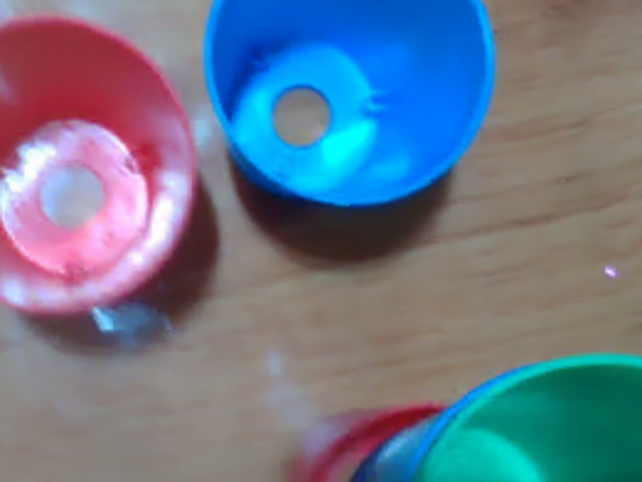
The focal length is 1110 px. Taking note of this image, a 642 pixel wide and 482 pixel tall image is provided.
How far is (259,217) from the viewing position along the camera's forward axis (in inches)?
15.09

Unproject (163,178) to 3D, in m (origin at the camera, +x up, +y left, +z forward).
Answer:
(0.020, 0.049, 0.347)

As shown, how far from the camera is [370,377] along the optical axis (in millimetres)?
386

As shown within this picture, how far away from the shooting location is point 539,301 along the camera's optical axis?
396 mm

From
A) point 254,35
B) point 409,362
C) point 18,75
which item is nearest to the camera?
point 18,75

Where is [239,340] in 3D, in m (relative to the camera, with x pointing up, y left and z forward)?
(-0.034, 0.028, 0.380)

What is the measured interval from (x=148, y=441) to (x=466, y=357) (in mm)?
113

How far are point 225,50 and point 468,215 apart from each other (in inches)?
4.42

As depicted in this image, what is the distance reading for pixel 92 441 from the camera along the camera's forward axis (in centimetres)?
37.0

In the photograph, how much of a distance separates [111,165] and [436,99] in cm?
11.2

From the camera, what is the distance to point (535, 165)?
15.71 inches

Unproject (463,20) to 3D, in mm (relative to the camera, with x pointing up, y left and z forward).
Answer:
(60, -38, 309)

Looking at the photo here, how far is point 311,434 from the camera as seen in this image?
381 millimetres

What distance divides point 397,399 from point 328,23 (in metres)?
0.130

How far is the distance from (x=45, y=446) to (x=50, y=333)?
0.126 ft

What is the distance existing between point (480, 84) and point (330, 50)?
3.84 inches

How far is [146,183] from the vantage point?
0.375 m

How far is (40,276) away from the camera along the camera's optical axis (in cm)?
35.6

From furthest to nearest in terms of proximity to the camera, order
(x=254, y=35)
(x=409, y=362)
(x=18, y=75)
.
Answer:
(x=409, y=362)
(x=254, y=35)
(x=18, y=75)

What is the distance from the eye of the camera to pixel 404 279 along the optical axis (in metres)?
0.390

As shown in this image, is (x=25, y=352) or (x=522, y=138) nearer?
(x=25, y=352)

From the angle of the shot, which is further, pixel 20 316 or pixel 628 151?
pixel 628 151
